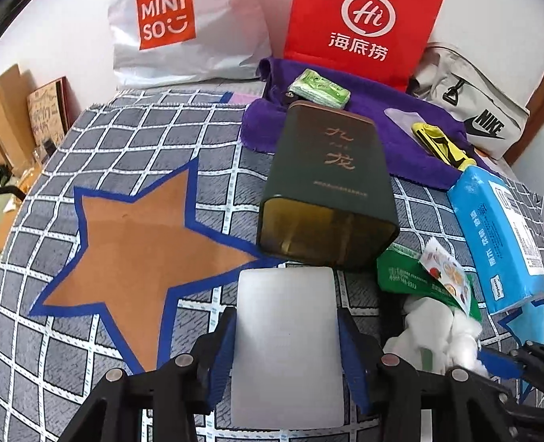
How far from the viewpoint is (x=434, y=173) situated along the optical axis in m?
0.227

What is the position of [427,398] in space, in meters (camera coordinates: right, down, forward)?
(0.051, 0.056, 0.052)

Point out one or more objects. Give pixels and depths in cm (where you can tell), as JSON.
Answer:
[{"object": "dark green tin", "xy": [326, 186], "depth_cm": 12.9}, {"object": "white translucent block", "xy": [286, 345], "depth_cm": 10.2}, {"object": "purple towel", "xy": [370, 115]}, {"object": "grey checked bed cover", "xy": [139, 135], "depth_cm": 23.7}]

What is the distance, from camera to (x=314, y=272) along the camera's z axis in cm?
12.1

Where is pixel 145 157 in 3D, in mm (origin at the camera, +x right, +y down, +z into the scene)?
(-127, -67, 217)

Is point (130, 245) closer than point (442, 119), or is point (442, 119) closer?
point (130, 245)

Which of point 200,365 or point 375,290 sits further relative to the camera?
point 375,290

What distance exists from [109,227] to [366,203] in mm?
186

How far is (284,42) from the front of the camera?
1.103 ft

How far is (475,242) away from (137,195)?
332mm

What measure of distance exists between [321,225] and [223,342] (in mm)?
81

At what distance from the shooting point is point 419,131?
0.279m

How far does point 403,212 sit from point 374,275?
0.087 metres

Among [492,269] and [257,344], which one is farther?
[492,269]

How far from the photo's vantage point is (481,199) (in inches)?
7.29

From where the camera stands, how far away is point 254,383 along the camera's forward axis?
9.3 cm

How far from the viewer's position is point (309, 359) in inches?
3.83

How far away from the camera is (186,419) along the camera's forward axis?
4.6 cm
